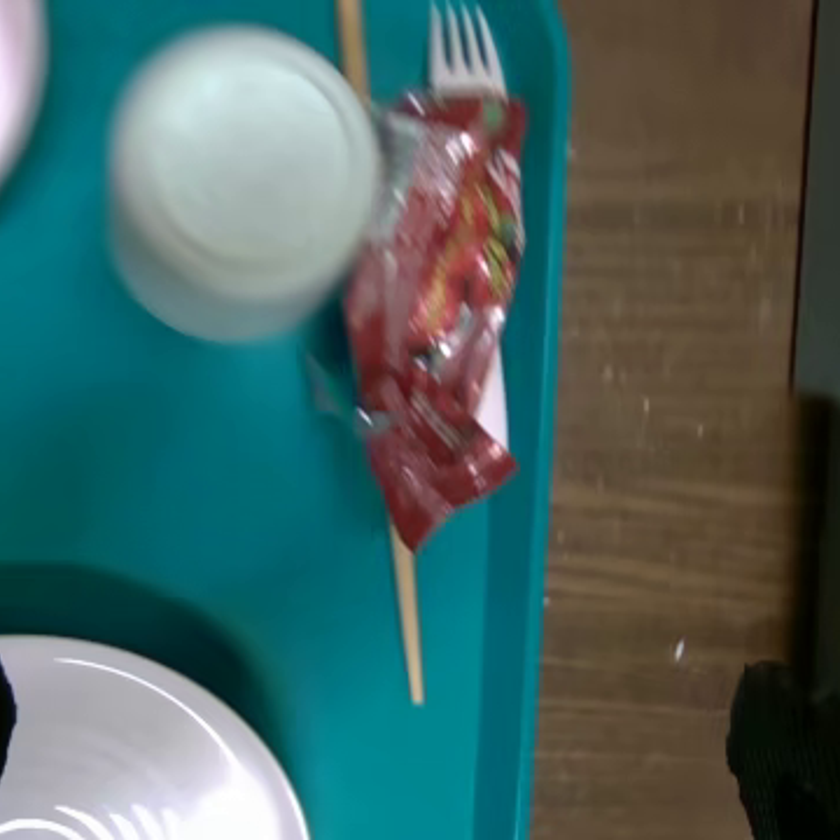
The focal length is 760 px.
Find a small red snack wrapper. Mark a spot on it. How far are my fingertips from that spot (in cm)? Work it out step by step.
Where the fingertips would meet: pixel (367, 690), depth ≈ 9.5 cm
Small red snack wrapper: pixel (442, 257), depth ≈ 22.6 cm
Ahead = object depth - fingertip depth = 22.6 - 9.5 = 13.1 cm
Right of the fingertips ≈ 2.1 cm
Down from the fingertips ≈ -8.3 cm
Total distance = sqrt(ahead^2 + right^2 + down^2) = sqrt(13.1^2 + 2.1^2 + (-8.3)^2) = 15.6 cm
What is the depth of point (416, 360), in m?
0.23
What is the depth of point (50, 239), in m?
0.23
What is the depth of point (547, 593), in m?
0.28
